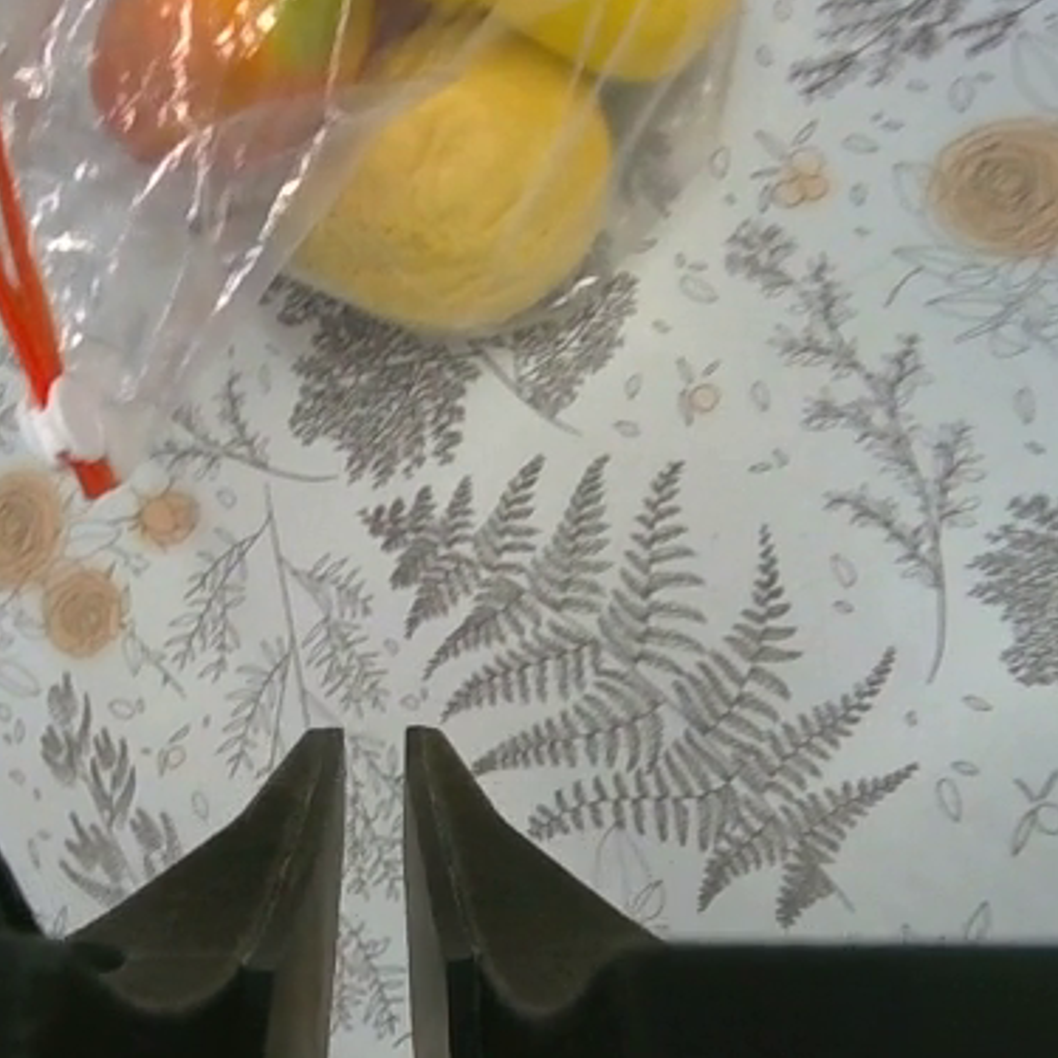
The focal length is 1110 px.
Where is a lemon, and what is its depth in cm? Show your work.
Position in the image: (466, 193)
Edge pixels: (408, 329), (535, 48)
Apparent size = sqrt((535 - 408)^2 + (329 - 48)^2) = 308 px
Real size ≈ 7.0 cm
Depth = focal length * real size / apparent size = 1110 * 7.0 / 308 = 25.2 cm
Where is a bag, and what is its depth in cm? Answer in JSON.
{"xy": [325, 94], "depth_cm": 24.6}
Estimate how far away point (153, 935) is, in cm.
8.0
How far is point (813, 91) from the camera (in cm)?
30.5
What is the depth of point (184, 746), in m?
0.32
